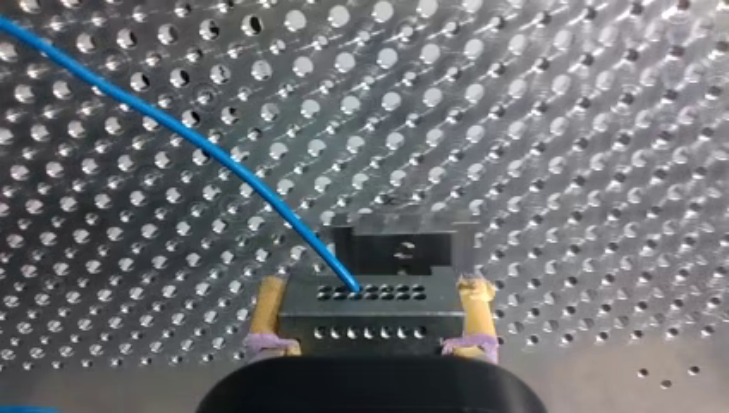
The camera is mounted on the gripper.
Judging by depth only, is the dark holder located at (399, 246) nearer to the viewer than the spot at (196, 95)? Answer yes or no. Yes.
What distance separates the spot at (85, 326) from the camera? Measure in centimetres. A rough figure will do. 32 centimetres.
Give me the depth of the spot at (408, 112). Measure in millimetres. 253 millimetres.
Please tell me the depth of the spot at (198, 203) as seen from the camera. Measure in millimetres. 280 millimetres.
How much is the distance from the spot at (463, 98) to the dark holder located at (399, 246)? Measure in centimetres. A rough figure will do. 12 centimetres.
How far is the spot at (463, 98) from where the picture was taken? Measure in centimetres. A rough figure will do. 25 centimetres.
